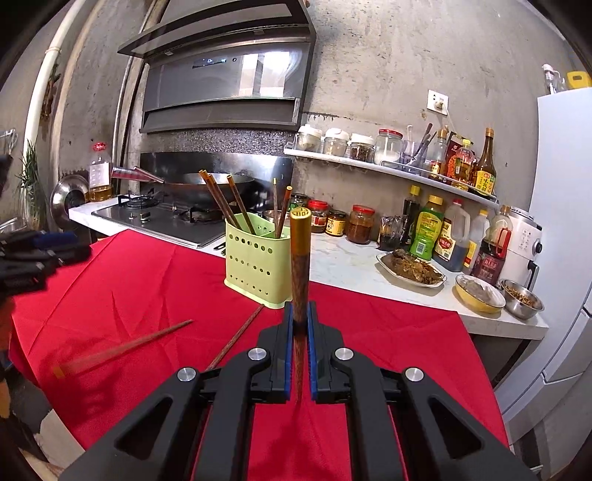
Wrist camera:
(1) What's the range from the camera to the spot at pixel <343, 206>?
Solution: 867 millimetres
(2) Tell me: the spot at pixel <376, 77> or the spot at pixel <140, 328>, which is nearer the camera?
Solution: the spot at pixel <140, 328>
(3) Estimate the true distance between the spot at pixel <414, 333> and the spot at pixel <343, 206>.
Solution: 599 millimetres
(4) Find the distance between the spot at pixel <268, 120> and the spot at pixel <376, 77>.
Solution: 467 millimetres
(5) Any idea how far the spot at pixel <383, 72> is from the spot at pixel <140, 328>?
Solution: 1054 millimetres
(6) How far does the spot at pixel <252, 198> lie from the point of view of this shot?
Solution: 945 millimetres
